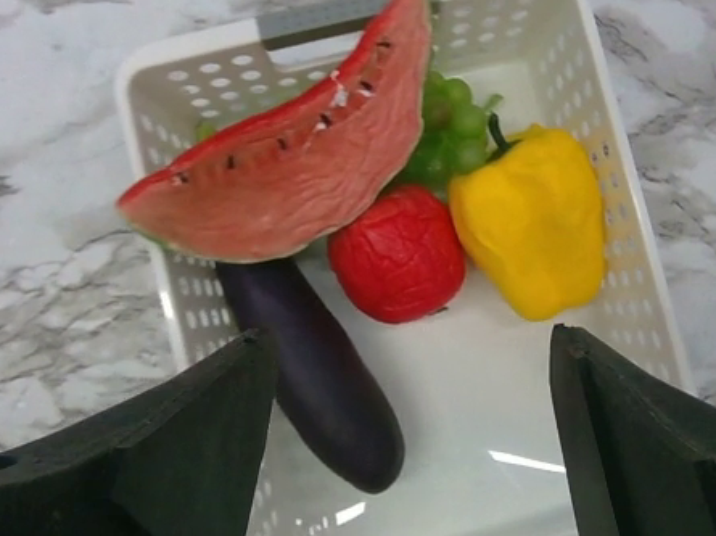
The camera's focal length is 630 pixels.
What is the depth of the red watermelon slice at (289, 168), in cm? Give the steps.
Physical span ≈ 12.8 cm
Edge pixels: (176, 251), (425, 70)
Span in the image = sqrt((425 - 176)^2 + (251 - 70)^2) = 308 px
Distance from the camera = focal length * physical span / span in the image = 630 * 12.8 / 308 = 26.2 cm
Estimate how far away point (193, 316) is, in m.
0.28
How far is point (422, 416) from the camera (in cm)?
34.2
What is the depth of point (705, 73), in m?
0.37
